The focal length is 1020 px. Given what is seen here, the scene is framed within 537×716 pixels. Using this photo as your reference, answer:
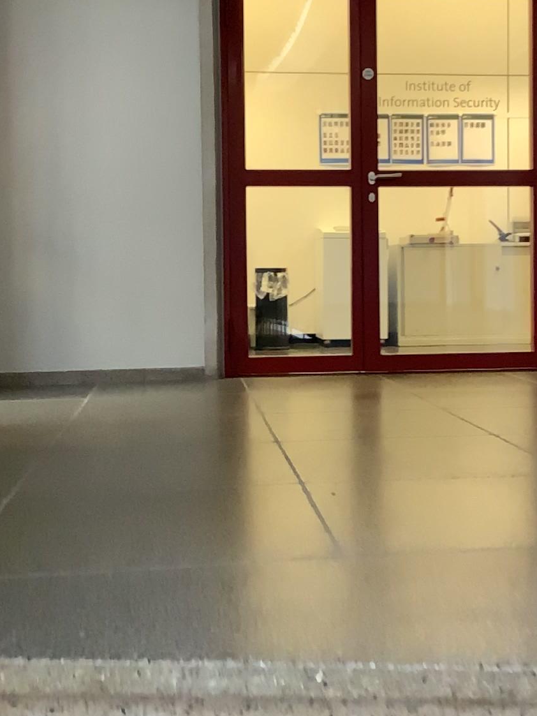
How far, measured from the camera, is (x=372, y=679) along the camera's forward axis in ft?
4.85

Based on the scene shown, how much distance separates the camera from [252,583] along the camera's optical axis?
5.87 feet

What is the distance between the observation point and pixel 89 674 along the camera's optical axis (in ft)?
5.03

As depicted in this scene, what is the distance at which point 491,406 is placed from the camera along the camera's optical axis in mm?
3977

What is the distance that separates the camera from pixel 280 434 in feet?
10.8

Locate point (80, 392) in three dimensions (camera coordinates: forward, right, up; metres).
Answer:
(4.56, -0.82, -0.14)

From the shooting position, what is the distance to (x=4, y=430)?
360cm

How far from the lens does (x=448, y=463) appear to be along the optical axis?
2800 millimetres

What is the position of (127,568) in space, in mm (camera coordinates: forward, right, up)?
(1884, -250, -376)

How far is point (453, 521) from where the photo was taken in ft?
7.11

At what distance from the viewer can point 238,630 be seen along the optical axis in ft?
5.20

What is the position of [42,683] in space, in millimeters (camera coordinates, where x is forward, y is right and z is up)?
(1548, -328, -471)
